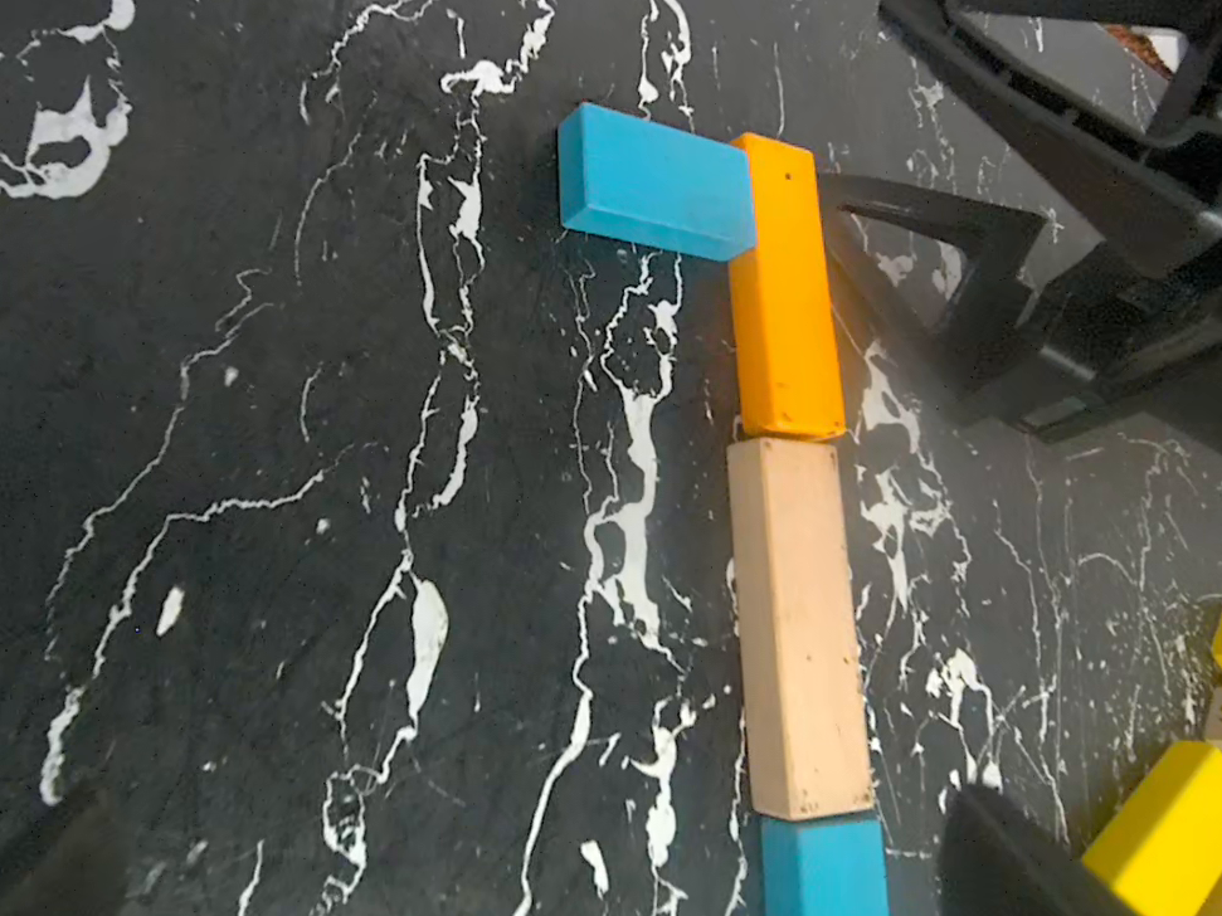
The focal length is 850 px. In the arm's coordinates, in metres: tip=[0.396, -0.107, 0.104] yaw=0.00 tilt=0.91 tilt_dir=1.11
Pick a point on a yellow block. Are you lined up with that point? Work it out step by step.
Yellow block: at (789, 375)
Spot straight below the gripper: (305, 750)
Offset right in the picture: about 0.127 m
Offset up in the picture: about 0.088 m
Picture right, in the arm's axes = (cos(yaw), sin(yaw)) = (cos(0.00), sin(0.00)) = (1.000, 0.000)
Picture up, in the arm's axes = (-sin(yaw), cos(yaw)) = (0.000, 1.000)
Move = offset right * picture right + offset up * picture up = 0.127 * (1.000, 0.000) + 0.088 * (0.000, 1.000) = (0.127, 0.088) m
New position = tip + move = (0.396, -0.107) + (0.127, 0.088) = (0.523, -0.019) m
Distance to move = sqrt(0.127^2 + 0.088^2) = 0.155 m
Lined up (within 0.02 m)? 0.155 >= 0.02, so no
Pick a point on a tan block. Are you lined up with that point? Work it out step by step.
Tan block: at (806, 721)
Spot straight below the gripper: (305, 750)
Offset right in the picture: about 0.123 m
Offset up in the picture: about 0.002 m
Picture right, in the arm's axes = (cos(yaw), sin(yaw)) = (cos(0.00), sin(0.00)) = (1.000, 0.000)
Picture up, in the arm's axes = (-sin(yaw), cos(yaw)) = (0.000, 1.000)
Move = offset right * picture right + offset up * picture up = 0.123 * (1.000, 0.000) + 0.002 * (0.000, 1.000) = (0.123, 0.002) m
New position = tip + move = (0.396, -0.107) + (0.123, 0.002) = (0.519, -0.105) m
Distance to move = sqrt(0.123^2 + 0.002^2) = 0.123 m
Lined up (within 0.02 m)? 0.123 >= 0.02, so no
